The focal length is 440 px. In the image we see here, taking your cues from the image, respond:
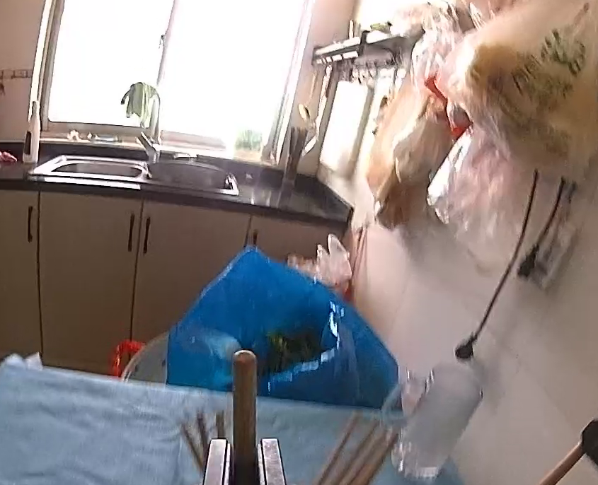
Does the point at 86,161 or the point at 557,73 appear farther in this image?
the point at 86,161

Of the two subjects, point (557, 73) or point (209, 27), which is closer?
point (557, 73)

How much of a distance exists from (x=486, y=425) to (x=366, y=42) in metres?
1.13

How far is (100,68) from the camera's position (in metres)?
1.78

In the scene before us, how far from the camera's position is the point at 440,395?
520mm

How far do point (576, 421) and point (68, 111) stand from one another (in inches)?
85.13

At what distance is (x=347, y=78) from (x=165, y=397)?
149.4 centimetres

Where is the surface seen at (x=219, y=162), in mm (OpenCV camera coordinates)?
(-344, -368, 1916)

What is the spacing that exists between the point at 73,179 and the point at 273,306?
90.7 centimetres

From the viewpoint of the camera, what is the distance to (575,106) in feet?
1.65

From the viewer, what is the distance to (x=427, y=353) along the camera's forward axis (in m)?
0.93

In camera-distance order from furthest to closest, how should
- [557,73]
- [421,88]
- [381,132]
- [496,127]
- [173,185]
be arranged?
[173,185]
[381,132]
[421,88]
[496,127]
[557,73]

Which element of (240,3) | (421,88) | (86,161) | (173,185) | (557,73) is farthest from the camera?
(240,3)

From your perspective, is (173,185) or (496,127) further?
(173,185)

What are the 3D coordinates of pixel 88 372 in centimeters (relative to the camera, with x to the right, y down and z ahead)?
(-84.7, 49.8, 154.3)

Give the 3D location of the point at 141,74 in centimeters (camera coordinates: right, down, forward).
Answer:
(-69.0, -81.3, 182.8)

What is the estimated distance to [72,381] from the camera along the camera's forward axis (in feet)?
1.75

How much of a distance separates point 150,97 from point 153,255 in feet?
2.19

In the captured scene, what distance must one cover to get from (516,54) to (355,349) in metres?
0.59

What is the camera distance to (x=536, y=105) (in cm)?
51.6

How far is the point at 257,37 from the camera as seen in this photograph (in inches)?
73.51

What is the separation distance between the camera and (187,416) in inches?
21.31

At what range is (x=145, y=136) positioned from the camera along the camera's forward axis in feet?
5.51
